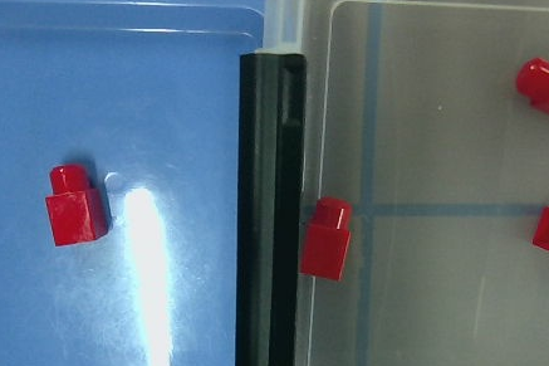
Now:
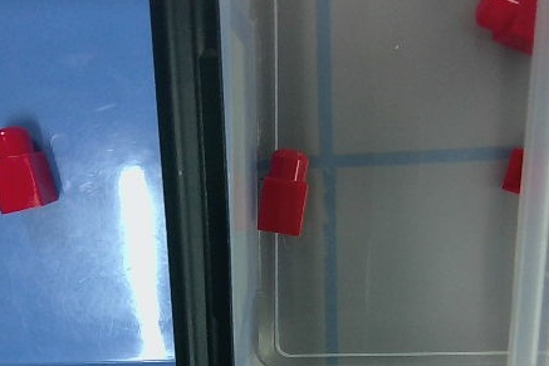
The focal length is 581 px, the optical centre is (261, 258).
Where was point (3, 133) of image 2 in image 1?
[62, 171]
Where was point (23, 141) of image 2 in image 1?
[80, 178]
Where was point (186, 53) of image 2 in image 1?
[271, 121]
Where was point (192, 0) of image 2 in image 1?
[281, 75]
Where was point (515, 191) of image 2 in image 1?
[544, 247]
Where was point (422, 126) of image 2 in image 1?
[459, 182]
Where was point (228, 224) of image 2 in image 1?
[296, 277]
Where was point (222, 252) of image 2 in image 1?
[289, 303]
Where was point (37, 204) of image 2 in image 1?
[89, 239]
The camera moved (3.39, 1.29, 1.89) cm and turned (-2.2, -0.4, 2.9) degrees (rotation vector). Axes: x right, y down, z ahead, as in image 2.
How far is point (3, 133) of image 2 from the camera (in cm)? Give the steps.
Same point in image 1: (62, 171)
Lens distortion: small
With the camera's turn undone = (62, 171) rotated by (2.2, 0.4, -2.9) degrees = (61, 158)
Parallax in x = 61 - 3 = 58 px
Pixels from centre = 61 - 261 = -200 px
Depth = (focal length * move right - pixels from centre * move ahead) / parallax = (581 * 3.39 - (-200) * 1.89) / 58 = (1969.59 - (-378)) / 58 = 2347.59 / 58 = 40.5 cm
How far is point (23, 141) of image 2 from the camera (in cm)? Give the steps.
Same point in image 1: (80, 178)
Lens distortion: small
With the camera's turn undone = (80, 178) rotated by (2.2, 0.4, -2.9) degrees = (79, 165)
Parallax in x = 79 - 23 = 56 px
Pixels from centre = 79 - 261 = -182 px
Depth = (focal length * move right - pixels from centre * move ahead) / parallax = (581 * 3.39 - (-182) * 1.89) / 56 = (1969.59 - (-343.98)) / 56 = 2313.57 / 56 = 41.3 cm
